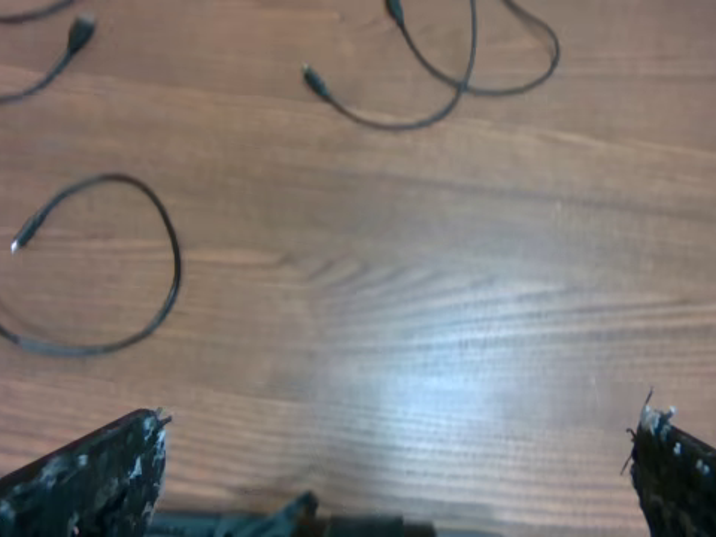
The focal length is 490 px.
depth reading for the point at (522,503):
354 mm
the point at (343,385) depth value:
388 mm
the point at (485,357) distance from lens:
393 mm
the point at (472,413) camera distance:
378 mm
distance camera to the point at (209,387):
390 mm
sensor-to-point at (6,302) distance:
418 mm
